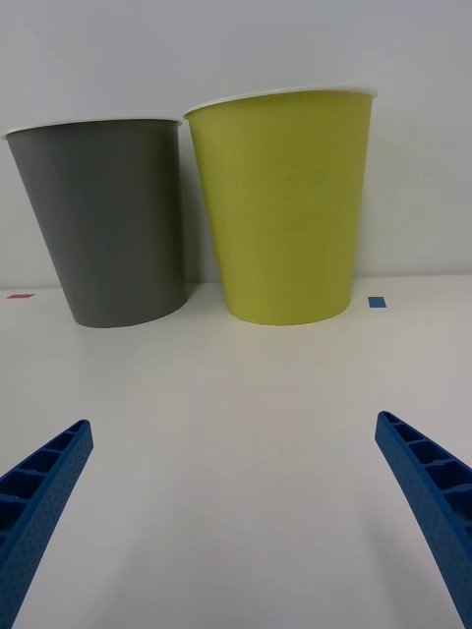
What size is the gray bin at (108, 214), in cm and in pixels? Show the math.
Real size ≈ 23.1 cm
Edge pixels: (92, 121), (100, 326)
Size in pixels = √((100 − 92)² + (326 − 121)²) = 205 px
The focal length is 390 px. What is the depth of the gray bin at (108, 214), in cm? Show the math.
Depth = focal length × real size / size in pixels = 390 × 23.1 / 205 = 43.9 cm
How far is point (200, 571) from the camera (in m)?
0.181
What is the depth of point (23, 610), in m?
0.172
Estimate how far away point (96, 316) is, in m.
0.476
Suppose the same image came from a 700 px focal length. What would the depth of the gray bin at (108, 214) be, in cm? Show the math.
Depth = focal length × real size / size in pixels = 700 × 23.1 / 205 = 78.9 cm
